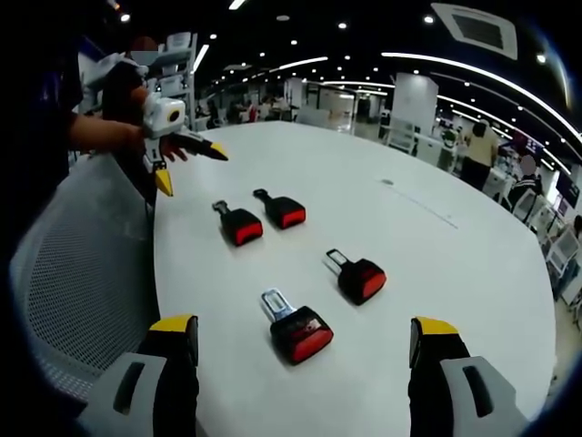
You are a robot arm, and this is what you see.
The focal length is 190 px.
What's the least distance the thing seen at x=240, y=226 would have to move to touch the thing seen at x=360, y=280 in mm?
102 mm
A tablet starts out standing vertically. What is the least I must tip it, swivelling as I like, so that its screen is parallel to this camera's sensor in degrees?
35 deg
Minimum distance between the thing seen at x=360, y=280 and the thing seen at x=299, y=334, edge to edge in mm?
56 mm
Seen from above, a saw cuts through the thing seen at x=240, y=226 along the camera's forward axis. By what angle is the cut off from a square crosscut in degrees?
47 deg
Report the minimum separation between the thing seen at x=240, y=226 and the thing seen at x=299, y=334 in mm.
93 mm
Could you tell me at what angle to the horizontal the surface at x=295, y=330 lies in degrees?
5 deg
